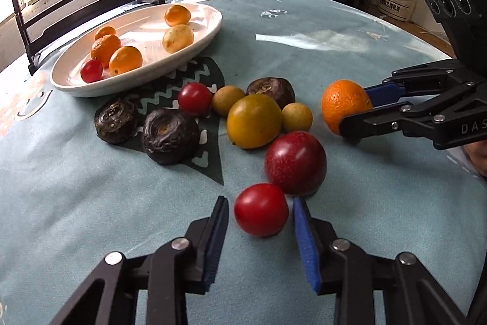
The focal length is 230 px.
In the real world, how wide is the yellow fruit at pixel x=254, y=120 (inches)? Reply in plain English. In reality, the yellow fruit at pixel x=254, y=120 is 1.6 in wide.
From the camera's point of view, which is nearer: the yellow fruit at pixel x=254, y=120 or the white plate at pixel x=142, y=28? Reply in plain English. Measured from the camera, the closer of the yellow fruit at pixel x=254, y=120 and the white plate at pixel x=142, y=28 is the yellow fruit.
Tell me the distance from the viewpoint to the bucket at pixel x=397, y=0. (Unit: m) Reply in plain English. In camera coordinates, the bucket at pixel x=397, y=0 has a depth of 0.951 m.
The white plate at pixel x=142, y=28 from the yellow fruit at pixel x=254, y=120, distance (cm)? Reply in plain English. The Euclidean distance from the white plate at pixel x=142, y=28 to the yellow fruit at pixel x=254, y=120 measures 32.0 cm.
